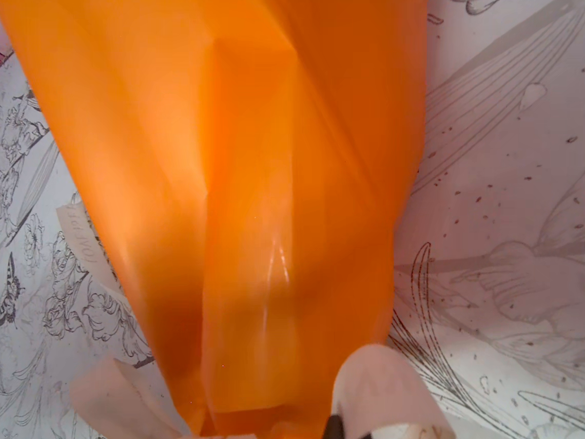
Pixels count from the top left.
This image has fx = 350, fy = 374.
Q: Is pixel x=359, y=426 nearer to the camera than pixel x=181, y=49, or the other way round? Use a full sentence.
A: Of pixel x=181, y=49 and pixel x=359, y=426, nearest the camera position is pixel x=359, y=426.
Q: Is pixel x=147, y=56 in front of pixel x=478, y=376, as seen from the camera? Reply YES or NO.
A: YES
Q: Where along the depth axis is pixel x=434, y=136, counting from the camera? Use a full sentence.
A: Pixel x=434, y=136 sits 152mm from the camera.
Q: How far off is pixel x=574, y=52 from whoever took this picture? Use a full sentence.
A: From the viewpoint of this photo, pixel x=574, y=52 is 120mm away.
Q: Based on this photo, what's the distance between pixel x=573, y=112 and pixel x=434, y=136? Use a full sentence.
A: The real-world distance between pixel x=573, y=112 and pixel x=434, y=136 is approximately 53mm.
